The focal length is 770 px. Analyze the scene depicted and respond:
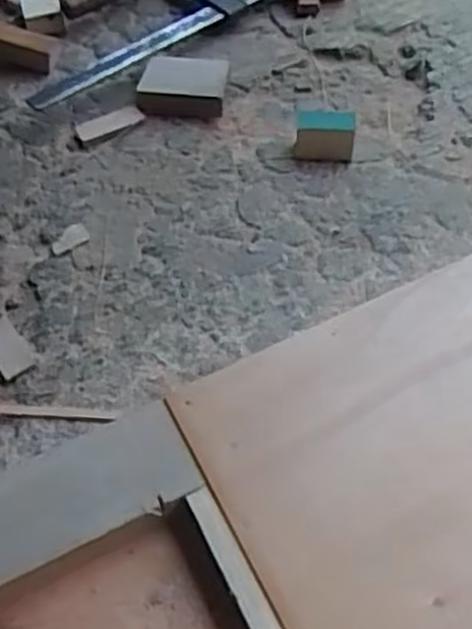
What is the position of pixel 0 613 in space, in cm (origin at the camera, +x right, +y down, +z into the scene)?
(-14.5, 18.3, 48.0)

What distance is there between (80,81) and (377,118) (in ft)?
1.109

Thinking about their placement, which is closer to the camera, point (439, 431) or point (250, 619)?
point (250, 619)

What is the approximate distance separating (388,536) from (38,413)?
313mm

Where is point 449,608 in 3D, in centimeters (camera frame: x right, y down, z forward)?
(11.9, 16.4, 44.1)

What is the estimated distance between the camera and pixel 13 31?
0.914 meters

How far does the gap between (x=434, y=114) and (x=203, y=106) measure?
256mm

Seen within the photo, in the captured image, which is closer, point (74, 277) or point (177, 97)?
point (74, 277)

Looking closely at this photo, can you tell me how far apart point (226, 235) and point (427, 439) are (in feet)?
1.066

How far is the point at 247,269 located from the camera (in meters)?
0.720

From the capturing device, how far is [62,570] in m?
0.494

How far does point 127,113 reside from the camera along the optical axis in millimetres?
865

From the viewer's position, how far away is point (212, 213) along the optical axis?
0.774 meters

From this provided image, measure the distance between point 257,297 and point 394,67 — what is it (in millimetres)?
383

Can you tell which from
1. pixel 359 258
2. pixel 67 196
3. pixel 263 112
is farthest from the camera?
pixel 263 112

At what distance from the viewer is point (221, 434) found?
20.10 inches

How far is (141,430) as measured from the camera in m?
0.522

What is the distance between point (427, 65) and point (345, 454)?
0.567m

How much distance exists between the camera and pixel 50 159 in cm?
83.8

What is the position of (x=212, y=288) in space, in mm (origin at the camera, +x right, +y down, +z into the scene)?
(-22, -24, 710)

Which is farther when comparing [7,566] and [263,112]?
[263,112]

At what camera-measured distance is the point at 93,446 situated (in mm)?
517

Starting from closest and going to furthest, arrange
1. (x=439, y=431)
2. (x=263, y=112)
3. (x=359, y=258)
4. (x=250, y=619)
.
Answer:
1. (x=250, y=619)
2. (x=439, y=431)
3. (x=359, y=258)
4. (x=263, y=112)
